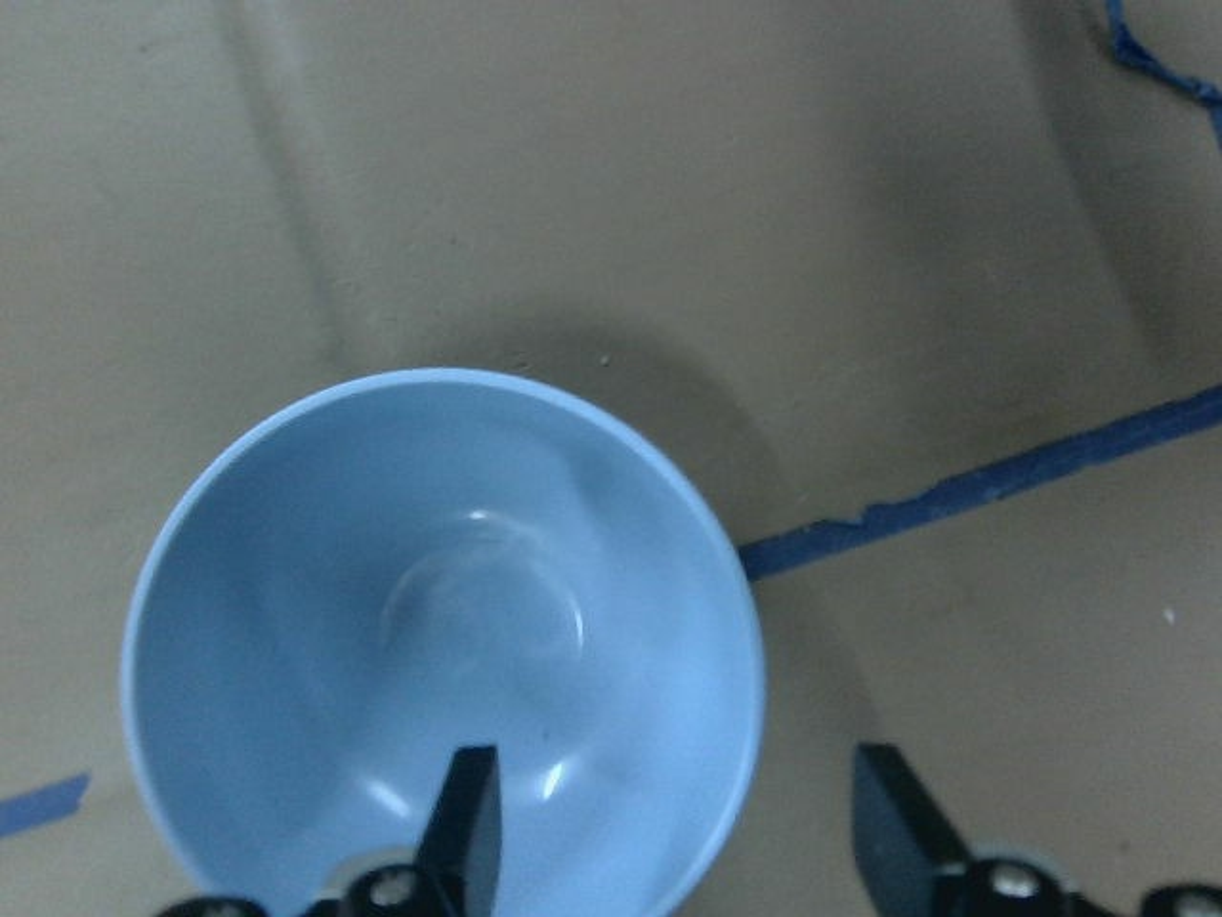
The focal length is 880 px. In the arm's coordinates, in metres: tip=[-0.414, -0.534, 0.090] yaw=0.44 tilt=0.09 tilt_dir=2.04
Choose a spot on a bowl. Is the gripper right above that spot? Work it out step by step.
Bowl: pixel (440, 631)
Going straight down, the gripper lands at: (666, 688)
Offset right in the picture ≈ -0.060 m
Offset up in the picture ≈ 0.011 m
Picture right, in the arm's axes = (cos(yaw), sin(yaw)) = (cos(0.44), sin(0.44)) = (0.905, 0.426)
Picture up, in the arm's axes = (-sin(yaw), cos(yaw)) = (-0.426, 0.905)
Move = offset right · picture right + offset up · picture up = -0.060 · (0.905, 0.426) + 0.011 · (-0.426, 0.905) = (-0.059, -0.016) m
New position = tip + move = (-0.414, -0.534) + (-0.059, -0.016) = (-0.473, -0.550) m
Length of the move = √((-0.059)² + (-0.016)²) = 0.061 m
Lined up (within 0.02 m)? 0.061 ≥ 0.02, so no
